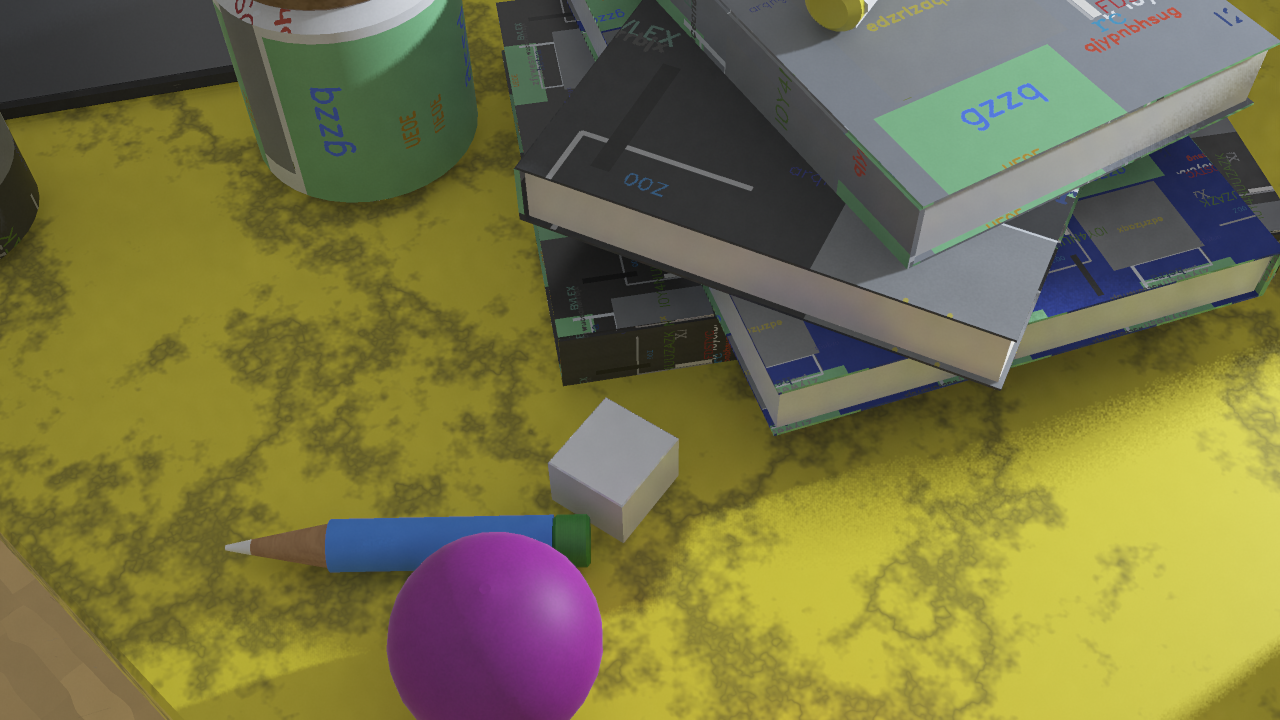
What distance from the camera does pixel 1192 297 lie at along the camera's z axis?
1.406 ft

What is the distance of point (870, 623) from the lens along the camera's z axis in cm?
39.7

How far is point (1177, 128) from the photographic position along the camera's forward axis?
41.6 cm

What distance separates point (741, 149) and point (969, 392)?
11.0 centimetres

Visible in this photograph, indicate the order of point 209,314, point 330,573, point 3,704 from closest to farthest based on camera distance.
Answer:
point 330,573 → point 209,314 → point 3,704

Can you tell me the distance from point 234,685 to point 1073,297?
0.880ft

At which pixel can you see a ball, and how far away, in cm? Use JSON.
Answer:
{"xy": [495, 632], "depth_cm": 33.7}

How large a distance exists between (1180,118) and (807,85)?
0.12m

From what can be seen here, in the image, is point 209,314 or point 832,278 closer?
point 832,278

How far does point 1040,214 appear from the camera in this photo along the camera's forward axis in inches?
15.72

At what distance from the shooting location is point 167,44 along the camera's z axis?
21.43 inches

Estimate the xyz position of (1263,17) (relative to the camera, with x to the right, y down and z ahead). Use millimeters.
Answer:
(253, -139, 559)

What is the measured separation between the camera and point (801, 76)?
1.312 ft

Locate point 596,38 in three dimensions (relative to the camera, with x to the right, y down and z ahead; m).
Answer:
(-0.016, -0.118, 0.505)

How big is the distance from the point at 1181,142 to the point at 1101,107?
75 millimetres

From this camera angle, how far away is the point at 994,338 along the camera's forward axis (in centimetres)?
37.7

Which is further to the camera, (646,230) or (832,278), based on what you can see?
(646,230)

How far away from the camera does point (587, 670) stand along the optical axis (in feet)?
1.15
